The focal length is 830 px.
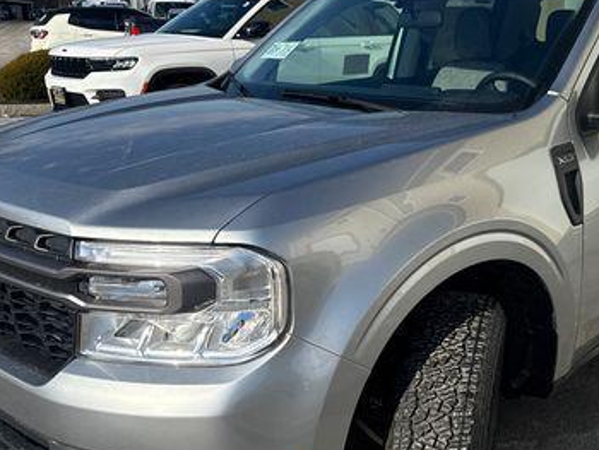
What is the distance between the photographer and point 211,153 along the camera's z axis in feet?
7.60

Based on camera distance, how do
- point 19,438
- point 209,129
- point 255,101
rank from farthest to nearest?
point 255,101
point 209,129
point 19,438

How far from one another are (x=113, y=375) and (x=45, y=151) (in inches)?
34.1

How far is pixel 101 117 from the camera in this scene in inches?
118

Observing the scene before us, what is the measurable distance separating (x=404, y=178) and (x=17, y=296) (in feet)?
3.31

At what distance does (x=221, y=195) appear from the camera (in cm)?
198

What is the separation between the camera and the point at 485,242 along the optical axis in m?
2.26

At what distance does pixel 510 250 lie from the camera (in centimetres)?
234

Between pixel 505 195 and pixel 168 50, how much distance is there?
7.20 meters

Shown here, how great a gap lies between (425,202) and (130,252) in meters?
0.74

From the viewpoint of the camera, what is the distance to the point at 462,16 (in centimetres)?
319

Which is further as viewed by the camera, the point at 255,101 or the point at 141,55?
the point at 141,55

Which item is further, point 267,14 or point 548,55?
point 267,14

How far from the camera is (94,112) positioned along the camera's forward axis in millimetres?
3126

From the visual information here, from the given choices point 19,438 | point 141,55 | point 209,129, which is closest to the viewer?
point 19,438

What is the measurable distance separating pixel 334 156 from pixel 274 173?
0.19 metres

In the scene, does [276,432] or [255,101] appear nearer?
[276,432]

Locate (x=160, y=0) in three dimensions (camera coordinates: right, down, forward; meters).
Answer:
(-4.65, -7.57, 29.61)

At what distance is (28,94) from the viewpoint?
14296 mm

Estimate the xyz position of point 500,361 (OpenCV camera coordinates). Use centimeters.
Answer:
(60, 41, 243)

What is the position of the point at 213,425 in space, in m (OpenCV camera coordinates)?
(-0.19, 0.43, 1.81)

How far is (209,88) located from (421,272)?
184cm

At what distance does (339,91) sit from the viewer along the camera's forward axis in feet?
10.0
